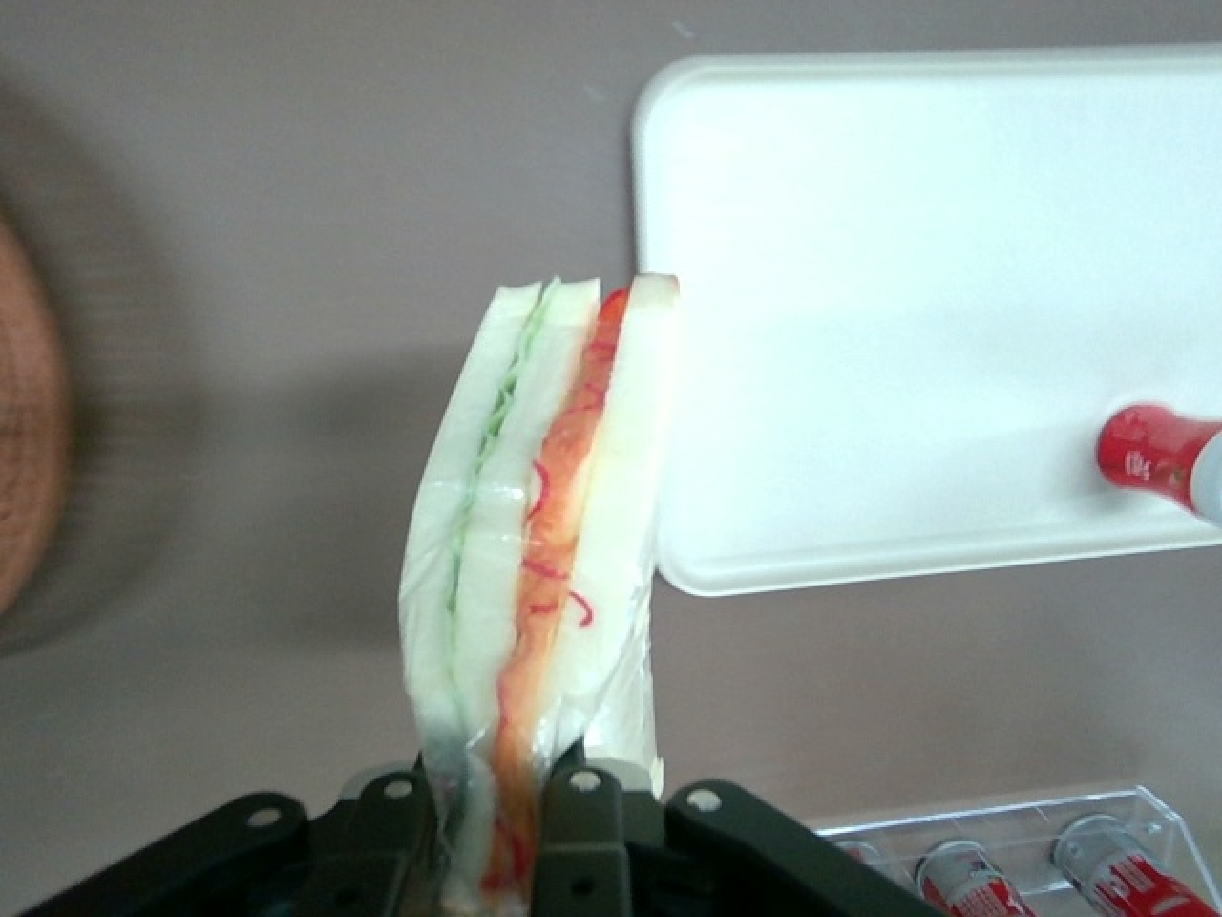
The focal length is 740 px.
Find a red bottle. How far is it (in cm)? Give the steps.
Location: (1159, 457)
Opposite edges: (1155, 493), (1186, 417)
Size in the image = √((1186 − 1155)² + (493 − 417)²) = 82 px
Actual size ≈ 4.1 cm
Depth = focal length × actual size ÷ size in the image = 740 × 4.1 ÷ 82 = 37.0 cm
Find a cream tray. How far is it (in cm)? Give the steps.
Location: (936, 308)
Opposite edges: (925, 56), (939, 571)
Size in the image = √((939 − 925)² + (571 − 56)²) = 515 px
Actual size ≈ 27.3 cm
Depth = focal length × actual size ÷ size in the image = 740 × 27.3 ÷ 515 = 39.2 cm
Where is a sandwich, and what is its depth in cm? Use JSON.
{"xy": [545, 554], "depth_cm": 13.3}
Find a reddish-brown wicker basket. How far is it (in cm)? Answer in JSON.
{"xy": [23, 461], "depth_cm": 31.4}
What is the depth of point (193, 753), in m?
0.403
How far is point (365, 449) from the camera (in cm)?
37.4
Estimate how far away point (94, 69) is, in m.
0.320
